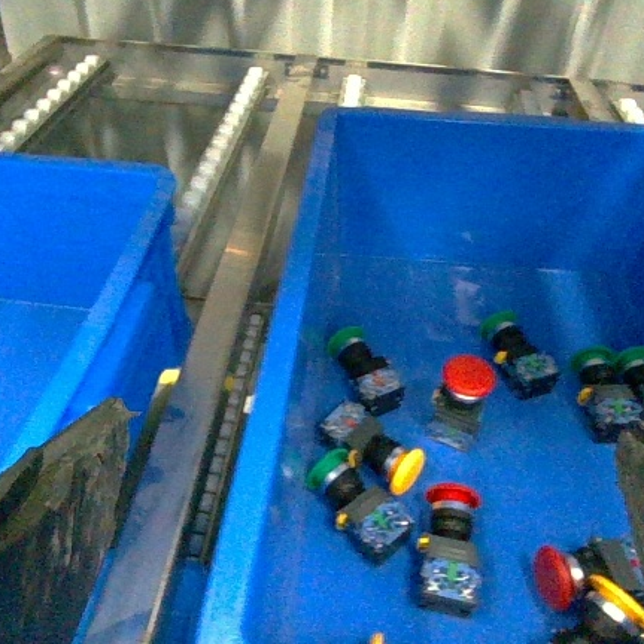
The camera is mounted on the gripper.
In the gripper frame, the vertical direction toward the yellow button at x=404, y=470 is down.
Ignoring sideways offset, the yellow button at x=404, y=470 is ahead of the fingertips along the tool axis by 21.1 cm.
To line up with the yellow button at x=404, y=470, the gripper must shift right.
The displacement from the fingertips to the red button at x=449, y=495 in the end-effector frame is 8.0 cm right, 24.4 cm down and 19.6 cm forward.
